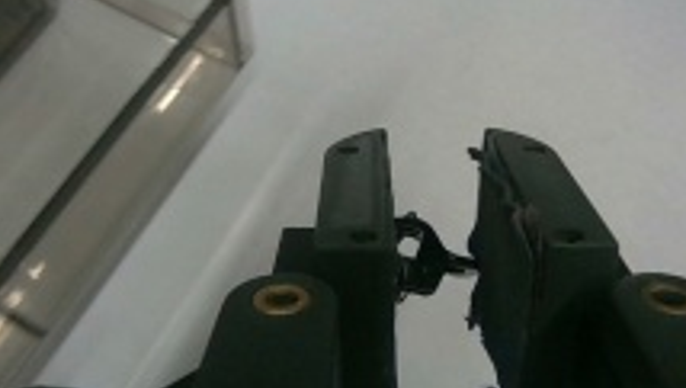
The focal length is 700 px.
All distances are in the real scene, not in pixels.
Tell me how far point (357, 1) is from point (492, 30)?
42 mm

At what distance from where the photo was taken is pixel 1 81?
0.206 meters

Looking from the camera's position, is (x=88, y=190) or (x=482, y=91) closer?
(x=88, y=190)

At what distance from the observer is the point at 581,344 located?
2.90 inches

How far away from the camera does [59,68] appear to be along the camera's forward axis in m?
0.207

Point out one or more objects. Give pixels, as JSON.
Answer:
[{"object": "small black clip", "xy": [421, 251]}]

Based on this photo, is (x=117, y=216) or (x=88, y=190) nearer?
(x=88, y=190)

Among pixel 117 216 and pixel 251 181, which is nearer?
pixel 117 216

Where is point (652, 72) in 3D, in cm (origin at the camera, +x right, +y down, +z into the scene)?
(9.1, -3.6, 19.9)

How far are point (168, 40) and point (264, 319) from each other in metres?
0.159

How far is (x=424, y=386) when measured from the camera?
0.165 metres

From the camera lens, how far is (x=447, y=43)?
0.206m

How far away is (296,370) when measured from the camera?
0.205ft

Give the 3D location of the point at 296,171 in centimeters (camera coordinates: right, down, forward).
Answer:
(-1.2, -0.6, 19.0)

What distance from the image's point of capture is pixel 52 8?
21.4cm

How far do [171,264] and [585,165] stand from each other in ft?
0.370

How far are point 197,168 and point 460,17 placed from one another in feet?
0.298

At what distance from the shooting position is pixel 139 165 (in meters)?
0.144
